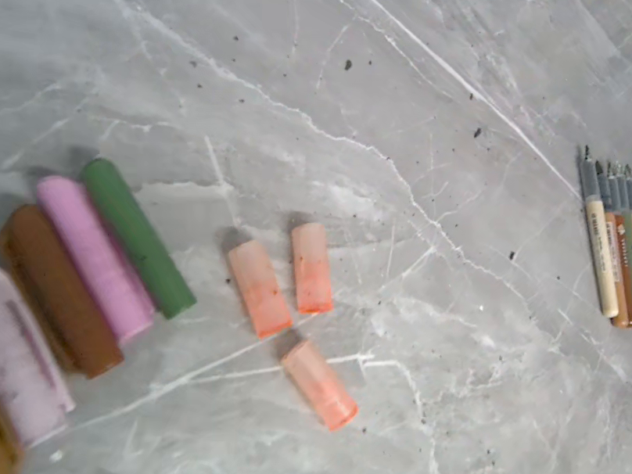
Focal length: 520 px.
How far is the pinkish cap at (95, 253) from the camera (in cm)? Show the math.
True size ≈ 5.9 cm
Edge pixels: (51, 176), (141, 332)
Size in pixels = sqrt((141 - 51)^2 + (332 - 176)^2) = 180 px
Depth = focal length * true size / size in pixels = 520 * 5.9 / 180 = 17.0 cm
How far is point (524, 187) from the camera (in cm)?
35.6
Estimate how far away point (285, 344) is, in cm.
22.9
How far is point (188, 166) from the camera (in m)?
0.22
